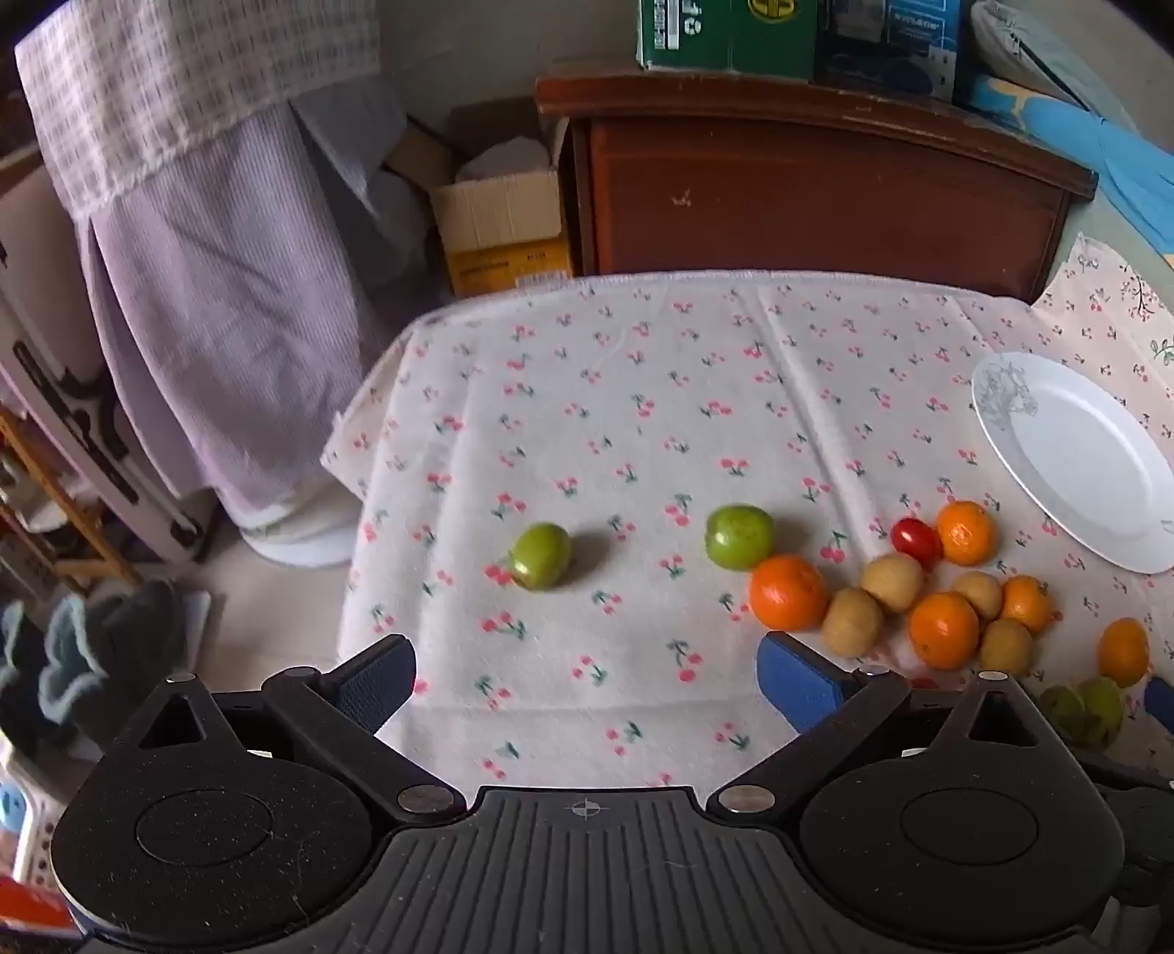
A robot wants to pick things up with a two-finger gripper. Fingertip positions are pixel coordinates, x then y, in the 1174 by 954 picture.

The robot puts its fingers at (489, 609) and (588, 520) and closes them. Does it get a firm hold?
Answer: Yes

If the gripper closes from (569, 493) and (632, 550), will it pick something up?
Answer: No

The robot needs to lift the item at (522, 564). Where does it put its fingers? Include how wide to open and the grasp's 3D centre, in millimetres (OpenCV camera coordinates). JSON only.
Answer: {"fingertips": [[512, 536], [575, 594]], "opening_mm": 43, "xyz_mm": [-20, 25, 241]}

